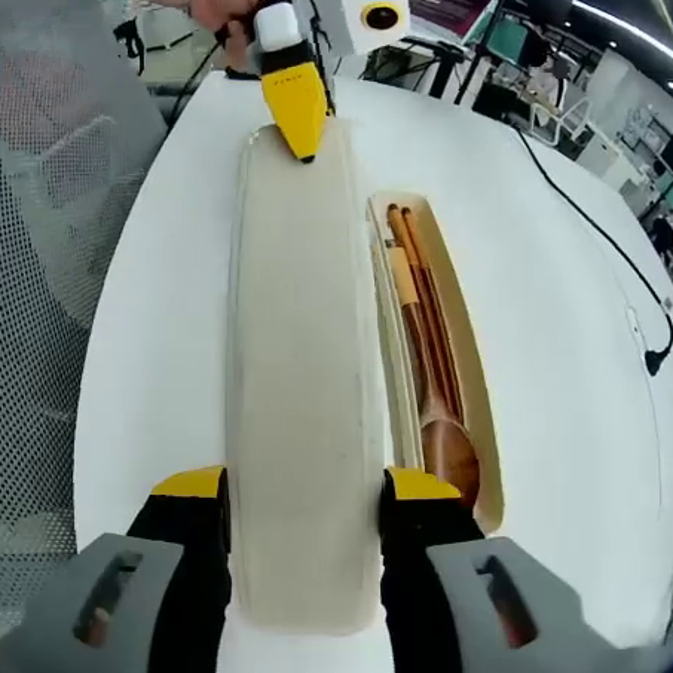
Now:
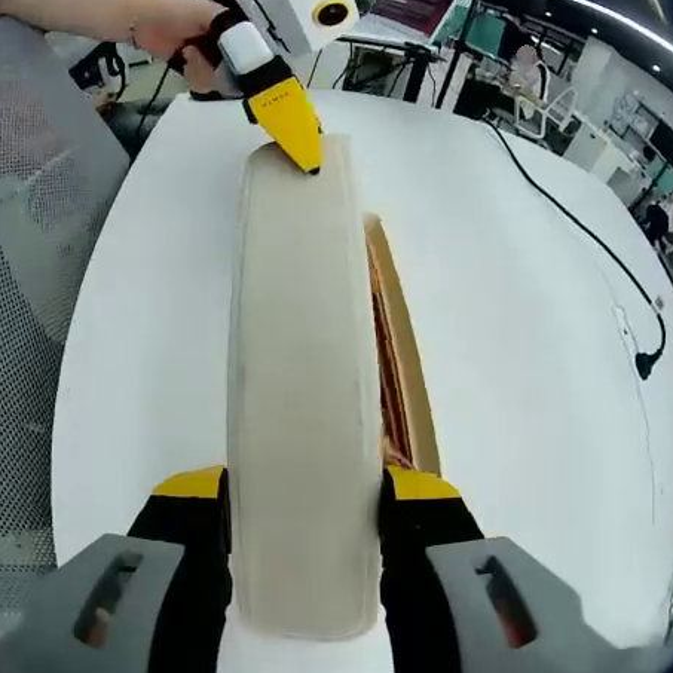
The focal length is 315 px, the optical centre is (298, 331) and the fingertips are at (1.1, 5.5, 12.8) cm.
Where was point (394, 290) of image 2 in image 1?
[444, 270]
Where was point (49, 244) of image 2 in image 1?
[77, 219]
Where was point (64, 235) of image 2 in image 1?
[93, 210]
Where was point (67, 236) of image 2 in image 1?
[96, 212]
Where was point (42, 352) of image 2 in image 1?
[65, 337]
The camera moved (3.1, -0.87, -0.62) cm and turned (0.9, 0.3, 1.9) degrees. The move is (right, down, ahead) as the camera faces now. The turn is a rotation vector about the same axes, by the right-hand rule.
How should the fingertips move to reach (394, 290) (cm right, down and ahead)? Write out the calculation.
Match in image 1: (444, 270)
Lens distortion: too large to triangulate
Estimated depth ~ 19.8 cm
Right of the camera ~ 6.3 cm
Down from the camera ~ -2.7 cm
Offset = (right, down, depth) - fingertips = (6.3, -2.7, 19.8) - (1.1, 5.5, 12.8) = (5.2, -8.2, 7.0) cm
Between the fingers? no
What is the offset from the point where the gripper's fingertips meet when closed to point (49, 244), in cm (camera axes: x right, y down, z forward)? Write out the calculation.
Match in image 1: (77, 219)
Lens distortion: too large to triangulate
Estimated depth ~ 19.5 cm
Right of the camera ~ -20.8 cm
Down from the camera ~ -7.3 cm
Offset = (right, down, depth) - fingertips = (-20.8, -7.3, 19.5) - (1.1, 5.5, 12.8) = (-21.9, -12.8, 6.7) cm
Between the fingers? no
